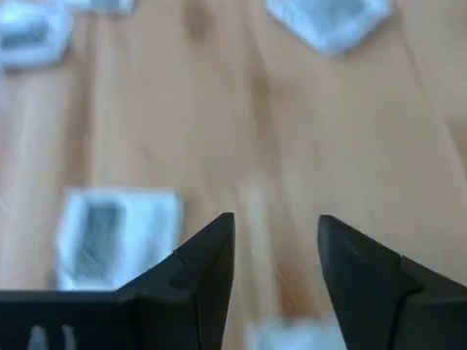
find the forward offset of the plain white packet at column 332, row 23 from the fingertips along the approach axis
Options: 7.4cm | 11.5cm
11.5cm
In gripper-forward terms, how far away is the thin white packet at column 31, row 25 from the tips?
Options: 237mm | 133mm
133mm
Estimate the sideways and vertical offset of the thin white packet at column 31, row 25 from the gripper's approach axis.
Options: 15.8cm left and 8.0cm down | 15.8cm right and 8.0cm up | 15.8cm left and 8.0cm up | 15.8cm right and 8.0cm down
15.8cm left and 8.0cm up
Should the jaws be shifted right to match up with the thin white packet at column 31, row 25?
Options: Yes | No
No
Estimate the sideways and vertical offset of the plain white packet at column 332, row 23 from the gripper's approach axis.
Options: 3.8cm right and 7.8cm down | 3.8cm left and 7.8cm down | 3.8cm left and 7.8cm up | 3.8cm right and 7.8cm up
3.8cm right and 7.8cm up
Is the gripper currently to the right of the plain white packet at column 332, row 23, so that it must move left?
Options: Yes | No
No
